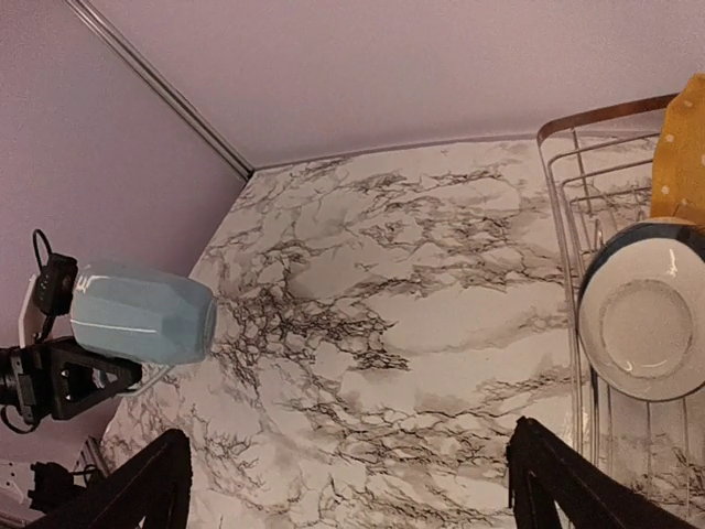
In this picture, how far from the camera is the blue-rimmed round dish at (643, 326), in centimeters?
Around 15.3 centimeters
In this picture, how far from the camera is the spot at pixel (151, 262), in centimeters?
Around 75.2 centimeters
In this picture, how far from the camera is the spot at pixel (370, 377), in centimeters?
Around 37.6 centimeters
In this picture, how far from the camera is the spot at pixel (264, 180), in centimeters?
Around 78.8 centimeters
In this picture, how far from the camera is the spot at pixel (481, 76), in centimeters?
Around 41.3 centimeters
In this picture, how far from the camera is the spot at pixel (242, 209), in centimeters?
Around 76.7 centimeters
